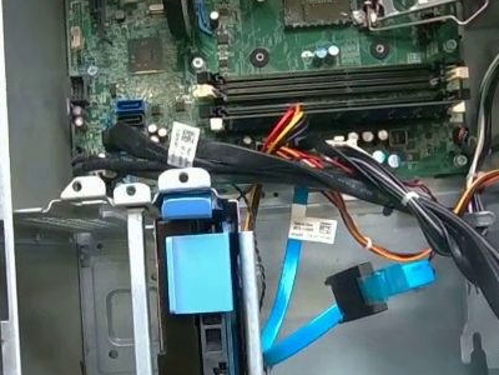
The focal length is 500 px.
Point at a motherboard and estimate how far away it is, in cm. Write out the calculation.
Position in the image: (210, 28)
Opposite edges: (70, 52), (460, 52)
Apparent span = 460 - 70 = 390 px
Physical span ~ 24.3 cm
Distance = focal length * physical span / apparent span = 500 * 24.3 / 390 = 31.2 cm
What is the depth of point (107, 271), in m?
0.320
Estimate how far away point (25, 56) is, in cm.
23.6
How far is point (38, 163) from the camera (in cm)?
24.3
